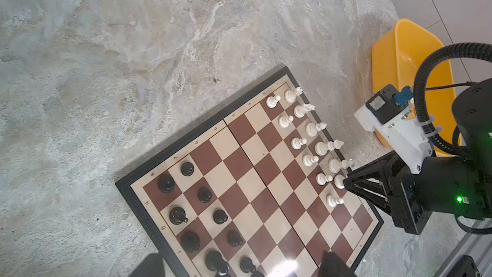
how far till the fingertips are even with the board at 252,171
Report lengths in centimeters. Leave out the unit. 20.9
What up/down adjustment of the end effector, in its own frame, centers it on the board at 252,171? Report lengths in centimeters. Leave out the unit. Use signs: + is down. 11.6
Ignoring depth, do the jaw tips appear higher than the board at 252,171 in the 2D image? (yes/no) No.
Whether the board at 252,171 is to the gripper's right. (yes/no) Yes.
